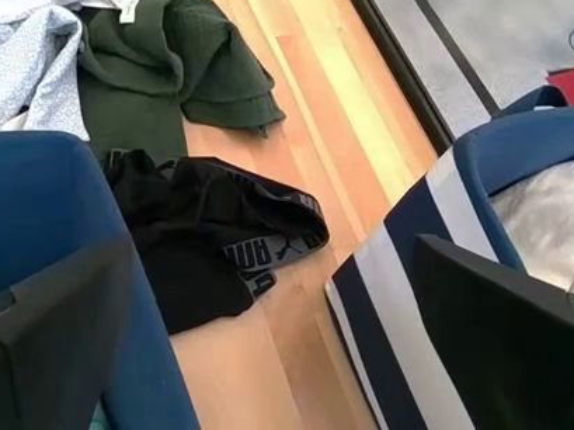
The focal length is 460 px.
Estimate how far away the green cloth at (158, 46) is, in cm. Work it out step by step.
Physical span: about 16.2 cm
Edges: (79, 70), (234, 25)
Apparent span = sqrt((234 - 79)^2 + (70 - 25)^2) = 161 px
Distance from the camera = focal length * physical span / apparent span = 460 * 16.2 / 161 = 46.3 cm
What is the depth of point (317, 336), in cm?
44.4
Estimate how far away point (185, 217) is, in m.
0.41
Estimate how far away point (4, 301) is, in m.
0.07
